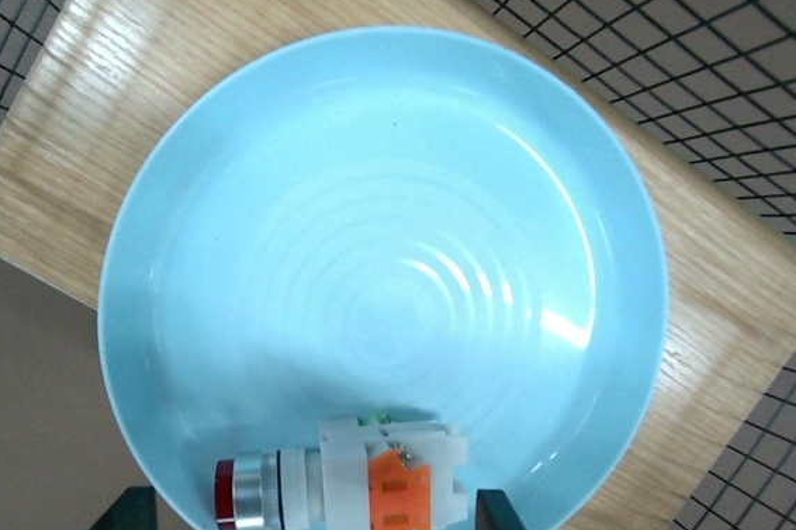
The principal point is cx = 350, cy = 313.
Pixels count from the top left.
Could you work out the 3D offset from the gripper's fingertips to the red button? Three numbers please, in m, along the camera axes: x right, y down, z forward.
(0.009, -0.008, 0.005)
